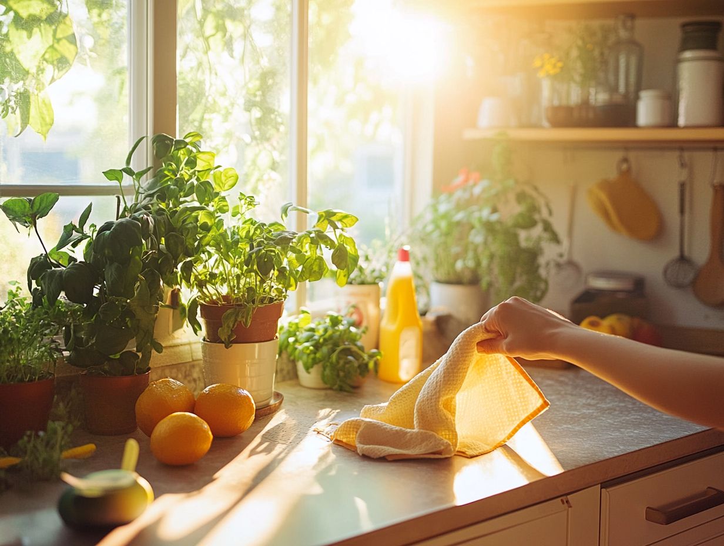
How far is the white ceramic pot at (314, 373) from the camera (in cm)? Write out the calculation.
Endpoints: (296, 362), (328, 387)
True span ≈ 8.7 cm
Span in the image = √((328 - 296)² + (387 - 362)²) = 41 px
Focal length ≈ 790 px
Depth = focal length · true span / span in the image = 790 · 8.7 / 41 = 167.6 cm
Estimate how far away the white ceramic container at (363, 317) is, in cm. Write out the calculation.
Endpoints: (367, 284), (367, 350)
True span ≈ 15.6 cm
Span in the image = 350 - 284 = 66 px
Depth = focal length · true span / span in the image = 790 · 15.6 / 66 = 186.7 cm
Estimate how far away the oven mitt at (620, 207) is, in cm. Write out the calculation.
Endpoints: (600, 180), (655, 239)
True span ≈ 22.3 cm
Span in the image = √((655 - 600)² + (239 - 180)²) = 81 px
Depth = focal length · true span / span in the image = 790 · 22.3 / 81 = 217.5 cm
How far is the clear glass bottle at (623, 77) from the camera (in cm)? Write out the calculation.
Endpoints: (630, 14), (620, 125)
True span ≈ 29.6 cm
Span in the image = √((630 - 620)² + (125 - 14)²) = 111 px
Depth = focal length · true span / span in the image = 790 · 29.6 / 111 = 210.7 cm
